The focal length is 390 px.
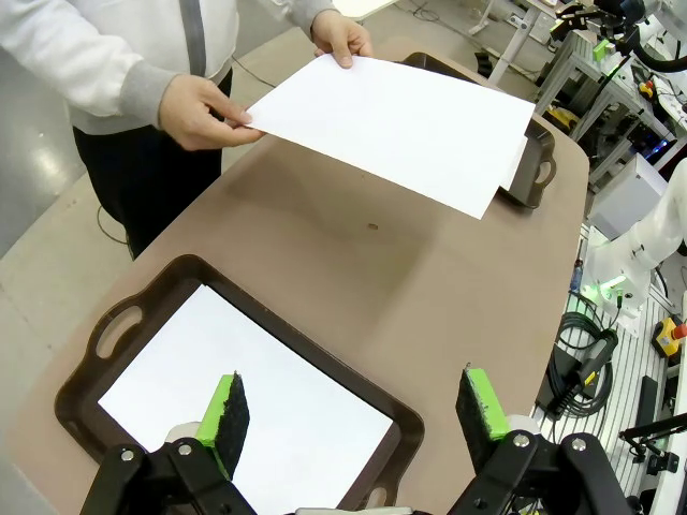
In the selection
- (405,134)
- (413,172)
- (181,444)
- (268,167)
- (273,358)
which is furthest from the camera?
(268,167)

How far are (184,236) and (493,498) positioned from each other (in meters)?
0.53

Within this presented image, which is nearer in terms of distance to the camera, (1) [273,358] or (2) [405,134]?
(2) [405,134]

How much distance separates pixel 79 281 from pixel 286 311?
1.25 meters

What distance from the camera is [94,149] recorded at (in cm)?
57.6

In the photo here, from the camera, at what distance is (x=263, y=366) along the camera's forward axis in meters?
0.46

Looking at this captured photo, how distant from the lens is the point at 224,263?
20.34 inches

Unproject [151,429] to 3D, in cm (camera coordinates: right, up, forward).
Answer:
(-22.7, -20.2, 39.6)

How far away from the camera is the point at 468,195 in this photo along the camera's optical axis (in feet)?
1.08

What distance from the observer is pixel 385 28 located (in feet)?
8.00

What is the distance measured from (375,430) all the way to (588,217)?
6.938ft

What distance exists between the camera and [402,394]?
487mm

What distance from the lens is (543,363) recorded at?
1.799ft

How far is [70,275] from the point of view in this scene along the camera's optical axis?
1304 millimetres

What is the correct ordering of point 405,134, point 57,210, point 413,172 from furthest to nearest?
1. point 57,210
2. point 405,134
3. point 413,172

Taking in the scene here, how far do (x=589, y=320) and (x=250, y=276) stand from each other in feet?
2.47

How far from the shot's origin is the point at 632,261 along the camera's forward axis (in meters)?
0.72

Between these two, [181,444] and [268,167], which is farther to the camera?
[268,167]

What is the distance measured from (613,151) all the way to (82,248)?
276.0cm

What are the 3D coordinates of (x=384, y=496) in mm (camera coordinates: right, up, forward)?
(52, -285, 408)

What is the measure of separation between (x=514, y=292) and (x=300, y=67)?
1.97 m

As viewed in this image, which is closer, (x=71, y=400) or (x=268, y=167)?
(x=71, y=400)

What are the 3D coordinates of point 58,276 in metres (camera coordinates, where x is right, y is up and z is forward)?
(-1.155, -0.063, 1.288)
